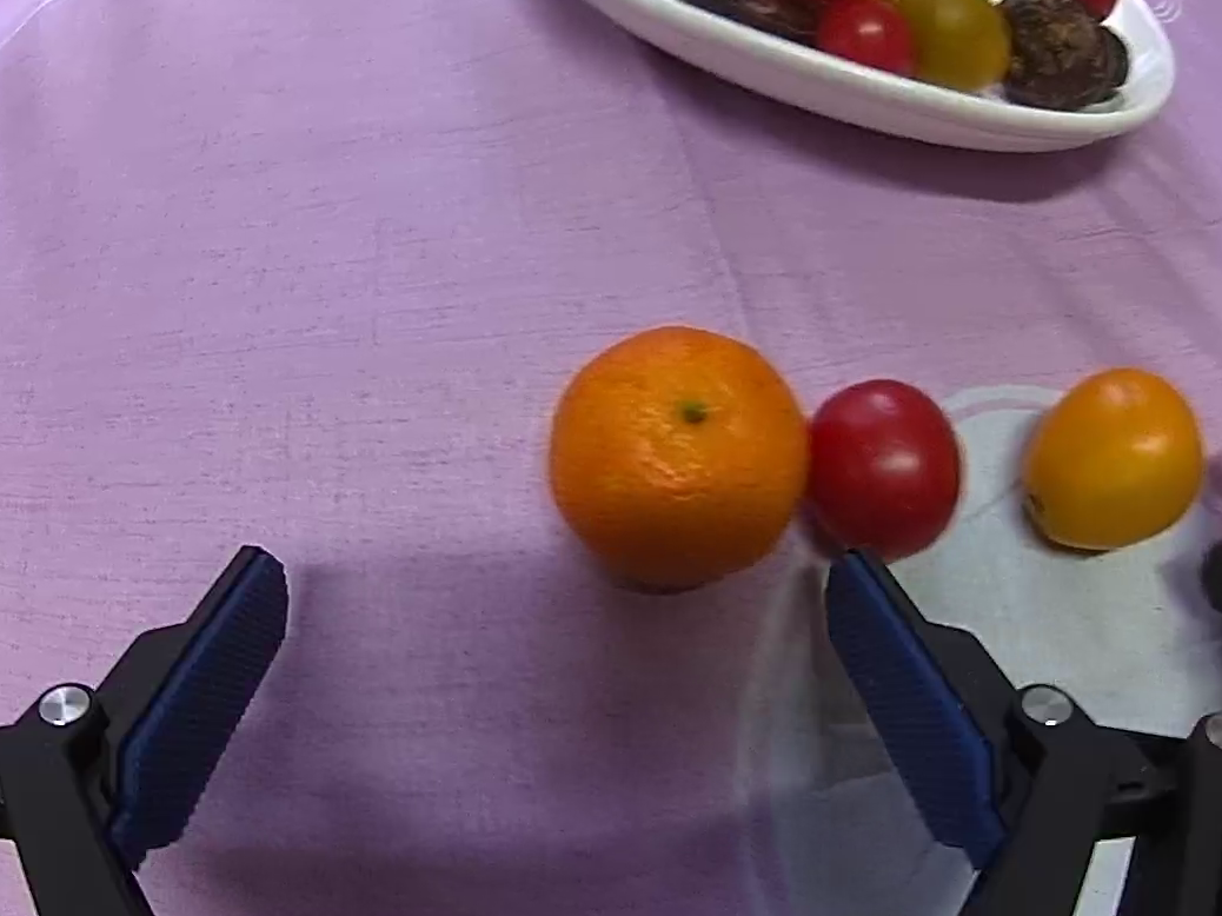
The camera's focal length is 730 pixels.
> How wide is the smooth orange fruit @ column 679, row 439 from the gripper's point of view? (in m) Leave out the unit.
0.042
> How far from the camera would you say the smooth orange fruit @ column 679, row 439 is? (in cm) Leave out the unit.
10.6
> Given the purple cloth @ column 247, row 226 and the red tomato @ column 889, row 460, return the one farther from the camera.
purple cloth
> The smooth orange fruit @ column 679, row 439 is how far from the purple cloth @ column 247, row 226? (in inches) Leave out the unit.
4.9
